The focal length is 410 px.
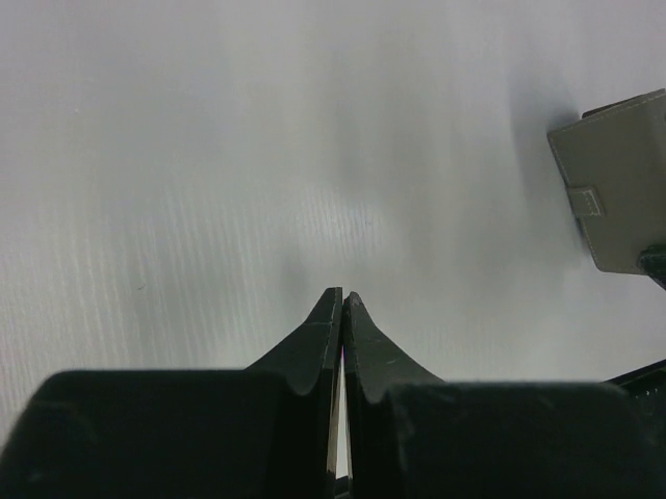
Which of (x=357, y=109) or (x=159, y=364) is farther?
(x=357, y=109)

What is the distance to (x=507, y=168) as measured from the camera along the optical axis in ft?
0.86

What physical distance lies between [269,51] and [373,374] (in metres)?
0.18

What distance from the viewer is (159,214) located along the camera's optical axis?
189 millimetres

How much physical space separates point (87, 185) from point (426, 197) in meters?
0.17

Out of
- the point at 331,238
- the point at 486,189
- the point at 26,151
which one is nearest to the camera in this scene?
the point at 26,151

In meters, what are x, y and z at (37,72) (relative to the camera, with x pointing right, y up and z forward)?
(-0.126, 0.075, 0.168)

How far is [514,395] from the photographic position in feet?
0.11

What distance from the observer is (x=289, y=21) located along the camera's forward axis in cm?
20.6

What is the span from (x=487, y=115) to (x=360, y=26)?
0.10 metres

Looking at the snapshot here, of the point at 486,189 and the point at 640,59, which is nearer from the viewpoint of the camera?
the point at 486,189

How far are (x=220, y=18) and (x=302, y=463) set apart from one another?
0.668 ft

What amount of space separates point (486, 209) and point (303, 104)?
13.2 cm

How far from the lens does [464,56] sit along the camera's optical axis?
246 millimetres

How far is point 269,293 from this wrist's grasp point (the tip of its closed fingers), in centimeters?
7.1

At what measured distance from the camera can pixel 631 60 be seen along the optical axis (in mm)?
300

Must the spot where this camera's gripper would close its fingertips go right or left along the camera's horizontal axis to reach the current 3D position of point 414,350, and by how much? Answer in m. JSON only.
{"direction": "right", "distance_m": 0.045}

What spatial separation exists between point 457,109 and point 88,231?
209mm

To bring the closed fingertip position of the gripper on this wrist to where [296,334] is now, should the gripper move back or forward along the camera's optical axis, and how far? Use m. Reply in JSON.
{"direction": "back", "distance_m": 0.048}

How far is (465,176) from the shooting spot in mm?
251

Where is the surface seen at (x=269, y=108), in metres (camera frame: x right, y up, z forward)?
(-0.035, 0.071, 0.204)

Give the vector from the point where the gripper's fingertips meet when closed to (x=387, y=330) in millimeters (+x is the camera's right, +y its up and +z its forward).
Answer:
(28, -27, 87)

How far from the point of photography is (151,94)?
184mm

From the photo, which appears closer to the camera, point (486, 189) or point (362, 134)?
point (362, 134)

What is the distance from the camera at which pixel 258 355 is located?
0.686ft

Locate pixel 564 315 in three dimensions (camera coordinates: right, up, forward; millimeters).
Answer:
(162, -47, 289)

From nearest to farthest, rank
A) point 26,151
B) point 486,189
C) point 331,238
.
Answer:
point 26,151, point 331,238, point 486,189
